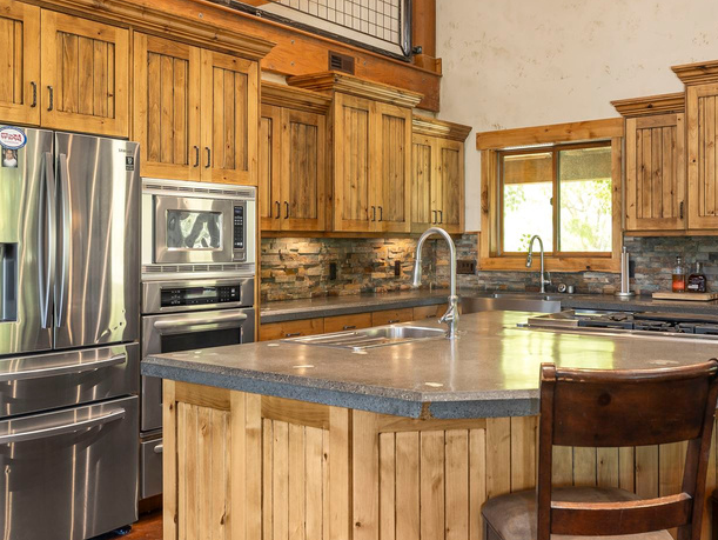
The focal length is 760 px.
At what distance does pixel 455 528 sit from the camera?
6.90ft

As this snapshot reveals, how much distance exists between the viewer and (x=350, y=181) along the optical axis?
555 centimetres

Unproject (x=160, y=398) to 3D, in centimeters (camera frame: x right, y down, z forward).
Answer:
(-101, 65, 410)

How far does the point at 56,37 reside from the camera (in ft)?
11.8

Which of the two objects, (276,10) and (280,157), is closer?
(280,157)

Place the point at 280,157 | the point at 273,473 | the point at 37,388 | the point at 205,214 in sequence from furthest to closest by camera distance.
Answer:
1. the point at 280,157
2. the point at 205,214
3. the point at 37,388
4. the point at 273,473

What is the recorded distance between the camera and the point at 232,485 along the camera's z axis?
2412 mm

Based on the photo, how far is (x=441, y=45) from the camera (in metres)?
6.72

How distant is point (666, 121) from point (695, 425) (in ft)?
13.0

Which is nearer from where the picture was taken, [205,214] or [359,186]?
[205,214]

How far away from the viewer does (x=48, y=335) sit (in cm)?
350

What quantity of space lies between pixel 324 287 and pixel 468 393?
4.13 meters

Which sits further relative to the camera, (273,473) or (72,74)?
(72,74)

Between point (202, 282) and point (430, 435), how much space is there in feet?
7.63

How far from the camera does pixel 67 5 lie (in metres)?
3.59

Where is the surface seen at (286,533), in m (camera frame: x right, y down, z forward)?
(-0.20, 0.75, 2.26)

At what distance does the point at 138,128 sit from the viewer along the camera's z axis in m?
3.91

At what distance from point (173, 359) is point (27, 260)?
128cm

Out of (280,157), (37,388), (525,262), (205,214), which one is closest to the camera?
(37,388)

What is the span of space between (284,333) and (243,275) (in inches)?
20.4

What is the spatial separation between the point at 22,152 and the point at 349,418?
2.12 meters

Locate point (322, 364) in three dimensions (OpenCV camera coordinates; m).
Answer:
(-0.10, 0.28, 2.31)

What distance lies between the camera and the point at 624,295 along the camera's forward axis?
17.5 ft
